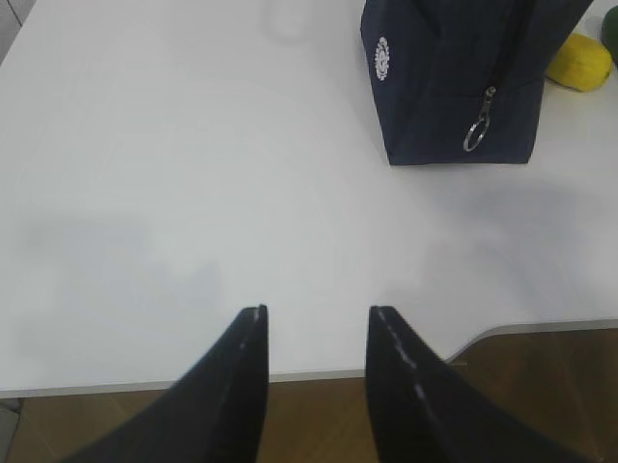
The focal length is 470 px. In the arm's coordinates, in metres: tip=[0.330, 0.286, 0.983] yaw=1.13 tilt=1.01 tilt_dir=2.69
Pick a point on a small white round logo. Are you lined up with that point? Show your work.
Small white round logo: pixel (382, 55)
Spot straight below the gripper: below the picture
Error right in the picture: about 0.055 m
Error up in the picture: about 0.290 m
Picture right, in the arm's axes = (cos(yaw), sin(yaw)) = (cos(1.13), sin(1.13)) = (0.427, 0.904)
Picture up, in the arm's axes = (-sin(yaw), cos(yaw)) = (-0.904, 0.427)
Move = error right * picture right + error up * picture up = 0.055 * (0.427, 0.904) + 0.290 * (-0.904, 0.427) = (-0.239, 0.174) m
New position = tip + move = (0.330, 0.286) + (-0.239, 0.174) = (0.091, 0.460) m
Distance to move = sqrt((-0.239)^2 + 0.174^2) = 0.296 m
Lined up (within 0.02 m)? 0.296 >= 0.02, so no
